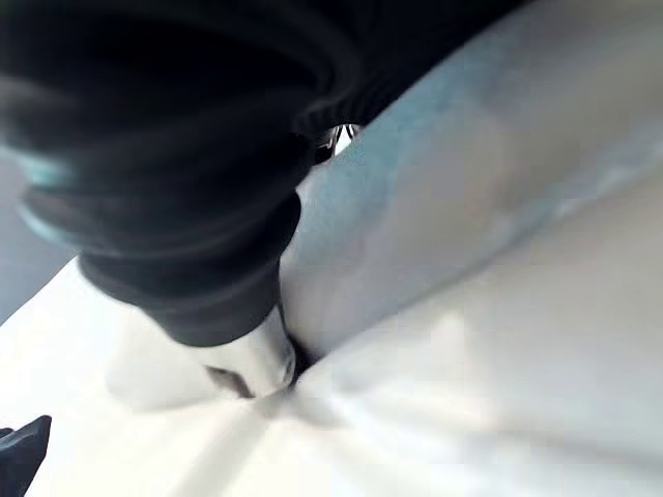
is the point at (607, 478) more distant from the lens than the point at (96, 254)
Return a boolean.
True
is the point at (286, 115) more distant from the lens than the point at (63, 55)
Return a boolean.
True
is the point at (603, 281) more distant from the lens than the point at (55, 162)
Return a boolean.
True
How far from the camera would you say the point at (235, 142) is?
6.9 cm.
